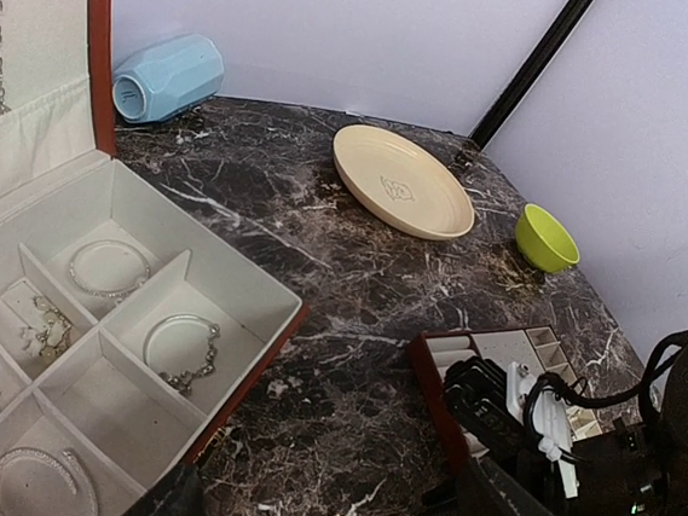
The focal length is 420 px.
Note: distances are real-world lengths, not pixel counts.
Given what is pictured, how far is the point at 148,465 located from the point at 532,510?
0.20m

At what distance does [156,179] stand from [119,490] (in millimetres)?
263

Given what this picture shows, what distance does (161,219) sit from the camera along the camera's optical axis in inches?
10.19

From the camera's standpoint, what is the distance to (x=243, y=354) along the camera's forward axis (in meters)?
0.27

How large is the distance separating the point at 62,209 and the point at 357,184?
287mm

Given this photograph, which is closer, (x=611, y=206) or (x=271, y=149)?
(x=271, y=149)

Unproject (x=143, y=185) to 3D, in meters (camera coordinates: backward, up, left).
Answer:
(-0.250, 0.049, 0.133)

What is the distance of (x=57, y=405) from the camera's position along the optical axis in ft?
0.61

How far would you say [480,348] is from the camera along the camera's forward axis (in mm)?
354

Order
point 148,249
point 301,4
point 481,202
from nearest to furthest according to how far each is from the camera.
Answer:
point 148,249, point 301,4, point 481,202

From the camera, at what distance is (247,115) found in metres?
0.48

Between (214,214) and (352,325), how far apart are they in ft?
0.50

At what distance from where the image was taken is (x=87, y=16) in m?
0.19

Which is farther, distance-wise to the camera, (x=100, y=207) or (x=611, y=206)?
(x=611, y=206)

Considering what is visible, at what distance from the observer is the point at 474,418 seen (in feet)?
0.59

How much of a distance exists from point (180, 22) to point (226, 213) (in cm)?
25.3

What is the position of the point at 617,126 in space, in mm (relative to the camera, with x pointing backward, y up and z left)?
(-636, 247, -514)

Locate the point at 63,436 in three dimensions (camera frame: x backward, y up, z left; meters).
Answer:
(-0.176, -0.098, 0.153)

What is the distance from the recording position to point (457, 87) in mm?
722

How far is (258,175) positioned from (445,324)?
23.8 cm

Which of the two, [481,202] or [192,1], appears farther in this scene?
[481,202]

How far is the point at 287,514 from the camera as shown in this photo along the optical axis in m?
0.21

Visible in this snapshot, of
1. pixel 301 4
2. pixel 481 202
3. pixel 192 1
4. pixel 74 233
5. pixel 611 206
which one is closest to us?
pixel 74 233
